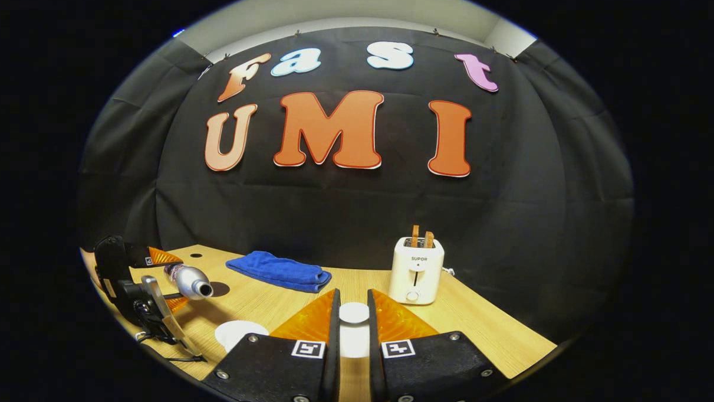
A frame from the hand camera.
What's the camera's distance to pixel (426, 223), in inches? Roughly 22.0 in.
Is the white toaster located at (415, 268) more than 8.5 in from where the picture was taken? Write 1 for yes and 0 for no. 1
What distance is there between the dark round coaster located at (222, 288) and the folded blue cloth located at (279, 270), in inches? Roughly 7.7 in.
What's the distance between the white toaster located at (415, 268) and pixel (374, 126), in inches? Roughly 18.6 in.
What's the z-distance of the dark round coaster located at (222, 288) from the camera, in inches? Roughly 14.0 in.
